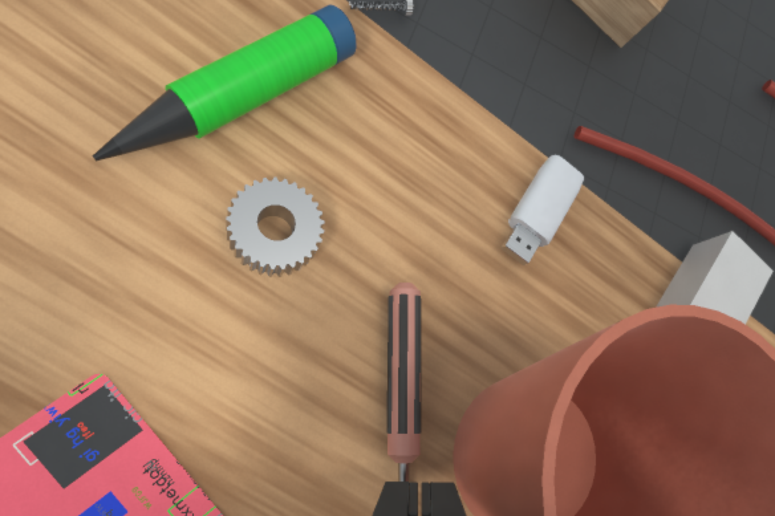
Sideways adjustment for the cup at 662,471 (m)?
0.084m to the right

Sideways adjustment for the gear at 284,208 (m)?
0.046m to the left

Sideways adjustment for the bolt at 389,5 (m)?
0.012m to the left

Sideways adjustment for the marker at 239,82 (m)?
0.059m to the left

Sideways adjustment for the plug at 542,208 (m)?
0.049m to the right

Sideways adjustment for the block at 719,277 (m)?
0.124m to the right

